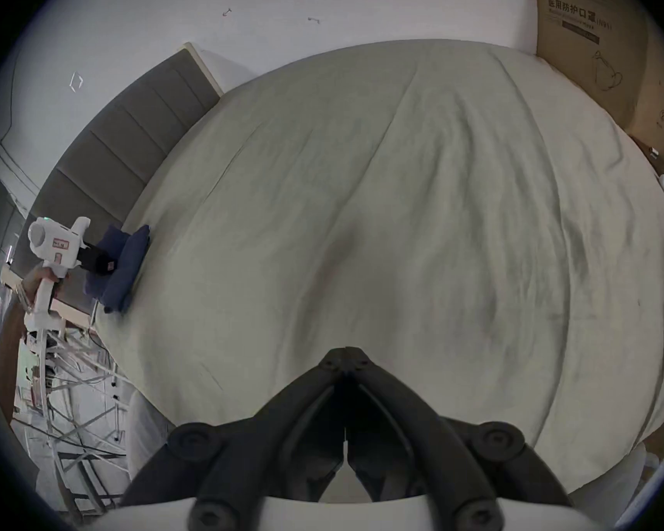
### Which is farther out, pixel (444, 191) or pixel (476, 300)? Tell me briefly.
pixel (444, 191)

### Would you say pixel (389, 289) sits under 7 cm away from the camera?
no

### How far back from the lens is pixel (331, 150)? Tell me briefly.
Roughly 26.0 cm.

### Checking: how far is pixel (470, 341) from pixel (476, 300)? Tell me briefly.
Close to 3.1 cm.

